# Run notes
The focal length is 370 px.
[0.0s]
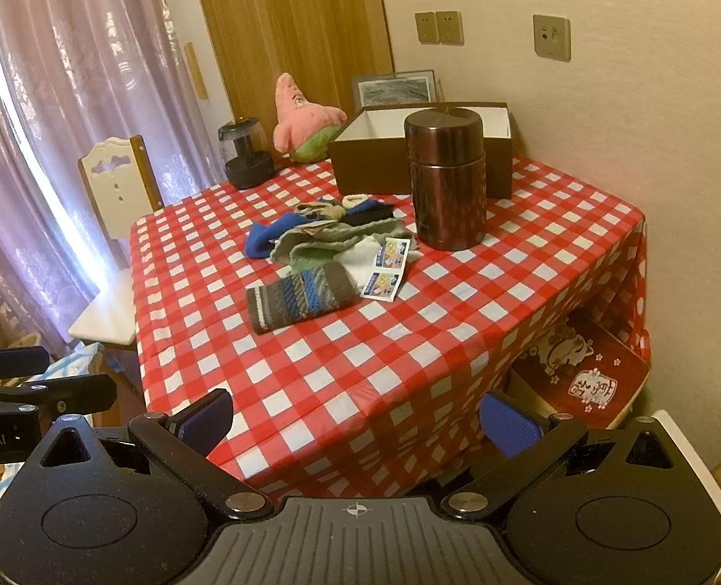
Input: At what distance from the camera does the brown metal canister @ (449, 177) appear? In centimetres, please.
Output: about 47.9 cm
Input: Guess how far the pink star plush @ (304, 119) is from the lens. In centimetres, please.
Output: about 84.2 cm
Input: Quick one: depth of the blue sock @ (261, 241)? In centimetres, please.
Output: about 61.3 cm
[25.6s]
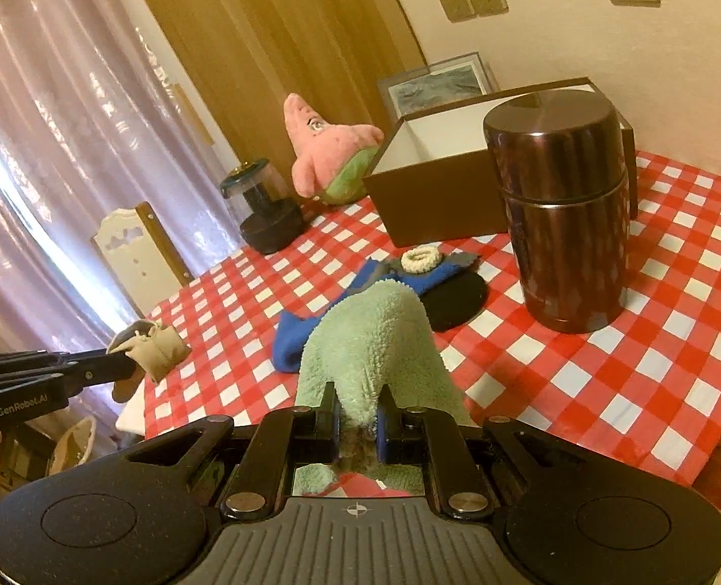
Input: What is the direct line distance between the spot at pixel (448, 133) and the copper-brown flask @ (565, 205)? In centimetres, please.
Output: about 44.9 cm
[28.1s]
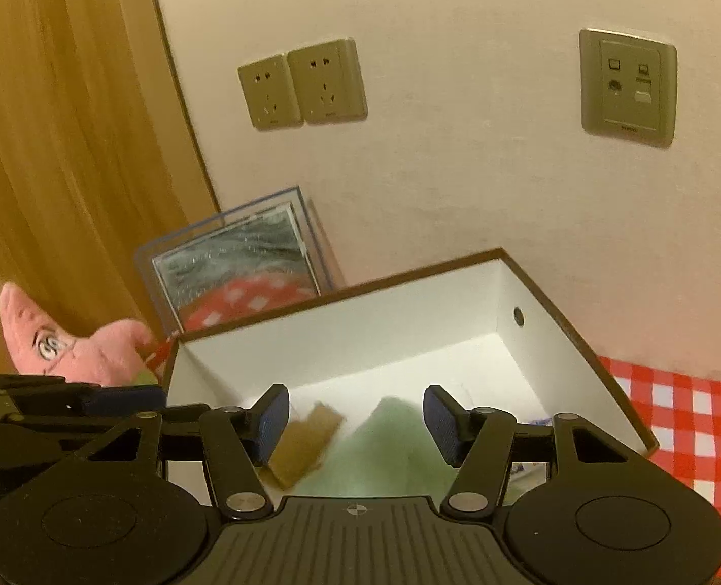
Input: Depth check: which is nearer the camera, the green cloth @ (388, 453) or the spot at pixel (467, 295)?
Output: the green cloth @ (388, 453)
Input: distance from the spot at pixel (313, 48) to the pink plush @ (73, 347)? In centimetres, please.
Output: about 41.5 cm
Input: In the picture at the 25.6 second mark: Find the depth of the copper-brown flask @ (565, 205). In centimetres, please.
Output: about 23.3 cm
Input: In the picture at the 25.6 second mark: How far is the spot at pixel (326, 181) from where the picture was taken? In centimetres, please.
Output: about 66.9 cm
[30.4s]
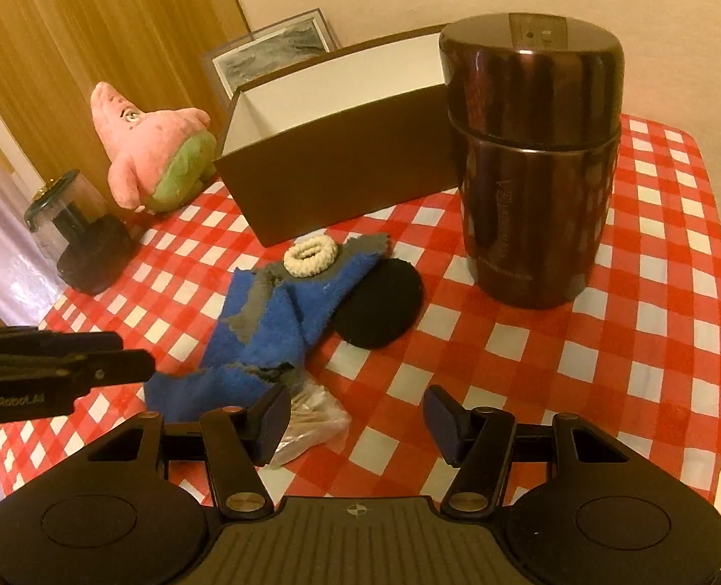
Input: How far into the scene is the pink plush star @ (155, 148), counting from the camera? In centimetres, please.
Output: about 44.1 cm
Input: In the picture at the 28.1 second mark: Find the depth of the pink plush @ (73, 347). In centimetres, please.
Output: about 33.0 cm
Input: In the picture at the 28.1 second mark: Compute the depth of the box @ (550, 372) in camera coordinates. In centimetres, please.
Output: about 30.8 cm
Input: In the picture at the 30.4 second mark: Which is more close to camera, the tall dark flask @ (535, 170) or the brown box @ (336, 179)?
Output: the tall dark flask
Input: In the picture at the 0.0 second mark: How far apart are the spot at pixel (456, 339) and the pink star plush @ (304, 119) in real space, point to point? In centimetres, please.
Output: about 67.7 cm
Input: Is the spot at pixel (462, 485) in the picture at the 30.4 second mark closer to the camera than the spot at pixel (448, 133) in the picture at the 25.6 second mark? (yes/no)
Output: yes
